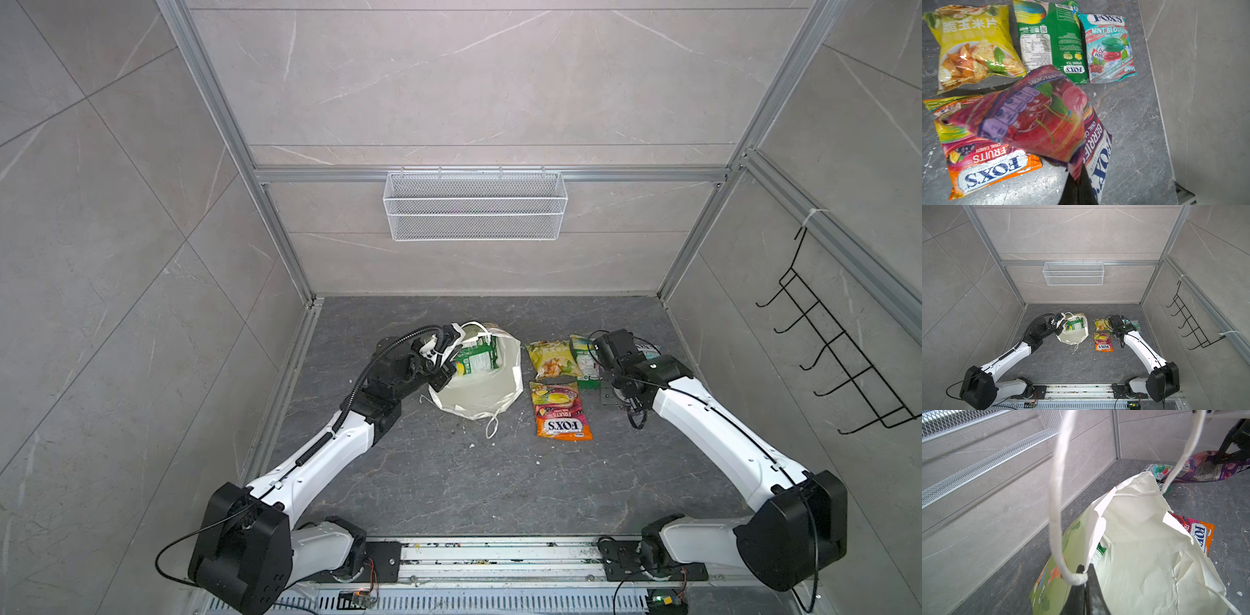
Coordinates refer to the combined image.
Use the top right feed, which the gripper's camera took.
**Question:** Tell me the distance from the camera to the spot at pixel x=1122, y=139. Roughly is fine.
**Answer:** 282 mm

**Question:** Please compute the straight-line distance between the yellow chip bag near x=973, y=48 and the grey stone floor near x=1126, y=115. Roughly is fine.
**Answer:** 320 mm

**Question:** Depth estimate for the dark green spring-tea packet near x=1049, y=40, please. Roughly is fine.
**Answer:** 223 mm

**Question:** What is the distance between the teal mint packet near x=1108, y=48 and the dark green spring-tea packet near x=1049, y=40, measured point to point? Roughly is fine.
**Answer:** 127 mm

**Question:** Any idea how far the spot at pixel x=1086, y=53 is from the spot at pixel x=1051, y=161? Roughly is fine.
**Answer:** 238 mm

**Question:** How far does the grey stone floor near x=1126, y=115 lie from the point of view of this shot? Roughly is fine.
**Answer:** 290 mm

